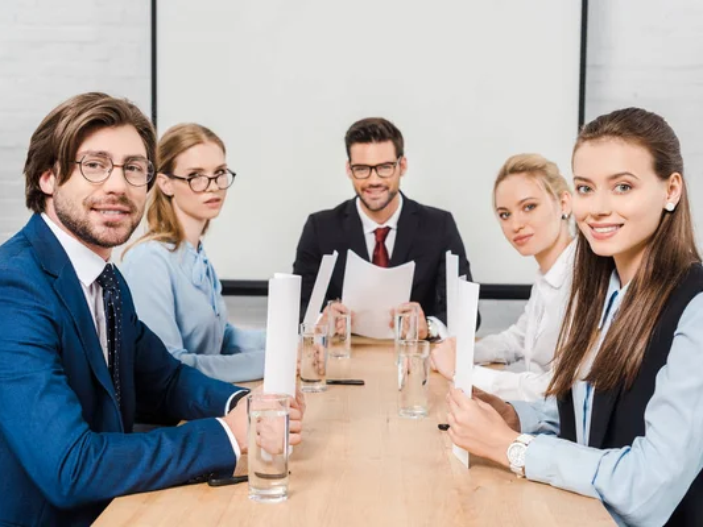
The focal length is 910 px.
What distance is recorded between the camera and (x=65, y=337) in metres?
1.50

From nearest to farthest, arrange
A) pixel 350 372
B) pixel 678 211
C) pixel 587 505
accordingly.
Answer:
1. pixel 587 505
2. pixel 678 211
3. pixel 350 372

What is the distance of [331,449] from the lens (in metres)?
1.66

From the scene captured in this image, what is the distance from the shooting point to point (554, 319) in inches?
101

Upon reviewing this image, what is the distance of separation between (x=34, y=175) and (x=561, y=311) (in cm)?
147

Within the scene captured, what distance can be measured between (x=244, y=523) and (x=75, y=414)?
31 centimetres

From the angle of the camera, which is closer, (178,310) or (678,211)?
(678,211)

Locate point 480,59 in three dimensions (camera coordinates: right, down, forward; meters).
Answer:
(0.56, -0.88, 3.95)

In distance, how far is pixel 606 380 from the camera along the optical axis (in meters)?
1.57

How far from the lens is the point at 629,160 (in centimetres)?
163

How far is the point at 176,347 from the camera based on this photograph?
242cm

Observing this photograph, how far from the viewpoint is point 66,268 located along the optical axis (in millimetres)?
1566

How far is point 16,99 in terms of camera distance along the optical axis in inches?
158

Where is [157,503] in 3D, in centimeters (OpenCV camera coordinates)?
(-29, 36, 135)

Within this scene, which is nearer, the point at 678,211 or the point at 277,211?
the point at 678,211

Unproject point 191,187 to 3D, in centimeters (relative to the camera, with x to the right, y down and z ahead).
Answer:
(-47, -22, 270)

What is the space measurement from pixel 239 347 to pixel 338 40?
167 centimetres

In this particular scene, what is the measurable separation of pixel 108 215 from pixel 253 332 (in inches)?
54.1

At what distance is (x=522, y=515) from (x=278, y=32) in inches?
119

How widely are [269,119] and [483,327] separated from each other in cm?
132

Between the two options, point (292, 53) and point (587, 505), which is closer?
point (587, 505)

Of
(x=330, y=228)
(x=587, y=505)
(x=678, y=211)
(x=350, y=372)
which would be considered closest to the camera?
(x=587, y=505)

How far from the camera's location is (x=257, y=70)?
13.1ft
